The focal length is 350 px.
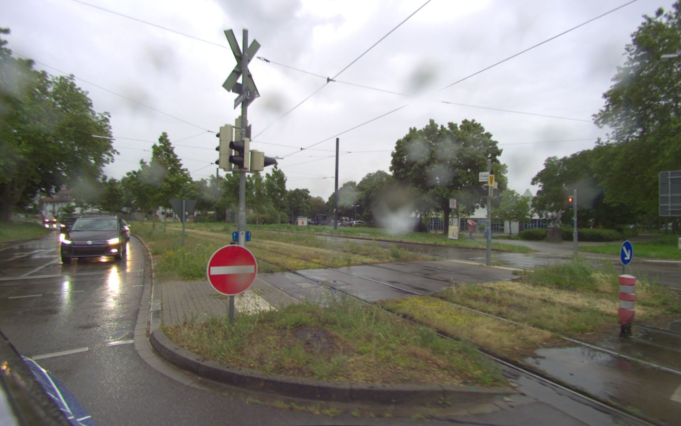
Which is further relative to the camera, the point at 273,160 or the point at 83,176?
the point at 83,176

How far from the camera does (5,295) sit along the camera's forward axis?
276 inches

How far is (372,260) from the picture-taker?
14.2 meters

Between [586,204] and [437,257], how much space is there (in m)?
45.0

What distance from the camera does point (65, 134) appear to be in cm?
3440

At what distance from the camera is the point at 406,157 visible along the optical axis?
37.9 metres

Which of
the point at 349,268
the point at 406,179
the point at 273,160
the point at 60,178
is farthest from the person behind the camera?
the point at 60,178

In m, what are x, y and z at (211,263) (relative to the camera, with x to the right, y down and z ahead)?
(-3.48, 1.41, 9.93)

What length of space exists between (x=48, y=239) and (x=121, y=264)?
20945mm

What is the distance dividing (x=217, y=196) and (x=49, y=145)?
36932 mm

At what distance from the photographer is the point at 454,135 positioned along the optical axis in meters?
35.9

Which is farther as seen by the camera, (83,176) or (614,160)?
(83,176)

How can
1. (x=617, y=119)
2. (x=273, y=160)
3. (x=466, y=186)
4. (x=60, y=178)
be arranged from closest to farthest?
(x=273, y=160)
(x=617, y=119)
(x=466, y=186)
(x=60, y=178)

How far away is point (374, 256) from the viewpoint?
15.5 meters

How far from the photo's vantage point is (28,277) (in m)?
9.40

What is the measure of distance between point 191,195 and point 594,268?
79198 mm

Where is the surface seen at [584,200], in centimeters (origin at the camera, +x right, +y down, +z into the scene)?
(3559, -155, 5056)

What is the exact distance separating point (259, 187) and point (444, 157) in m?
18.6

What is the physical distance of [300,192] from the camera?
75.7 m

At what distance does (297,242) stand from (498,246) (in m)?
12.3

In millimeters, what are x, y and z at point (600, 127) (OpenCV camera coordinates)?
(23470, -7189, 31300)

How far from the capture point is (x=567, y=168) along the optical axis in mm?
50377

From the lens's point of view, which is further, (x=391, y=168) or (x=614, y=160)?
(x=391, y=168)
